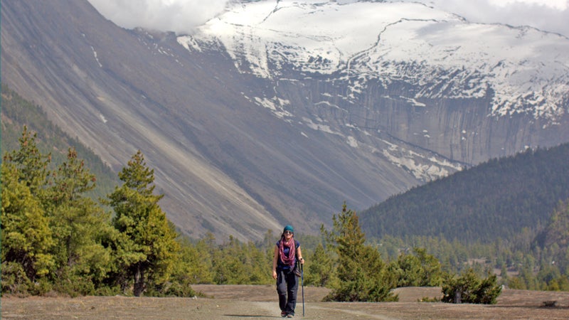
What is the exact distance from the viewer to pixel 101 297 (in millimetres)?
48656

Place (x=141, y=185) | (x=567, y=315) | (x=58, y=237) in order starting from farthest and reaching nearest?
(x=141, y=185), (x=58, y=237), (x=567, y=315)

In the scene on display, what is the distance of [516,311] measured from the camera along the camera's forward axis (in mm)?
37062

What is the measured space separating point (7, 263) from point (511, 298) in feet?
110

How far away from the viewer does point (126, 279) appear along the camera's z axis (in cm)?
6612

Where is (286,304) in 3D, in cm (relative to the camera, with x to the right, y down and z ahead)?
(7, 573, 3153)

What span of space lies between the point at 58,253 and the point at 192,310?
23310mm

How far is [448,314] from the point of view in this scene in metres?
35.9

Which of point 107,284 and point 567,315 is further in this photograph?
point 107,284

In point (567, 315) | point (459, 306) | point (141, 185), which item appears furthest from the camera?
point (141, 185)

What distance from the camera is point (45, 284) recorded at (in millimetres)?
49969

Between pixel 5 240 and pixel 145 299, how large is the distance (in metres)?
10.4

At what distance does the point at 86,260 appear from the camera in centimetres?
5794

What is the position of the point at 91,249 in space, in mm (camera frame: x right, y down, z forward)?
(-14003, 6473, 57719)

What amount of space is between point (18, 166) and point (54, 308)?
134ft

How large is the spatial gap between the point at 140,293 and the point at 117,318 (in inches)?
1379

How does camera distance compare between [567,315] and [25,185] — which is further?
[25,185]

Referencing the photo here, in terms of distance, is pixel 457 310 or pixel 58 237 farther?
pixel 58 237

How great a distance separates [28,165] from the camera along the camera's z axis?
66312 millimetres

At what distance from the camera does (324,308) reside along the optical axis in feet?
134

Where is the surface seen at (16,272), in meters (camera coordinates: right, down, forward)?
(-16.60, 6.94, 49.34)

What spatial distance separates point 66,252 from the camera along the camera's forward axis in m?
56.8

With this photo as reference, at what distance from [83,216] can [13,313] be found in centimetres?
2486
